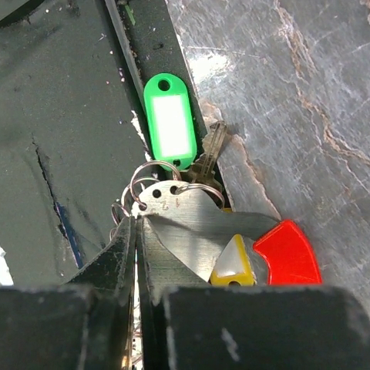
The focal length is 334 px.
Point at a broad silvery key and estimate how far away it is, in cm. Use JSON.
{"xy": [192, 227], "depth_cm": 14.6}
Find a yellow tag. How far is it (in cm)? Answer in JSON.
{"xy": [232, 267], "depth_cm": 14.3}
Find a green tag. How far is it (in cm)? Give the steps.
Location: (171, 124)
Opposite edges: (162, 72), (178, 167)
Size in the image = sqrt((178 - 162)**2 + (167 - 72)**2) = 96 px
True size ~ 4.4 cm
Distance = focal length * true size / size in the image = 334 * 4.4 / 96 = 15.3 cm
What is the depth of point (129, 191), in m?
0.167
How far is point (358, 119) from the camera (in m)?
0.125
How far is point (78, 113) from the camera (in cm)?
16.9
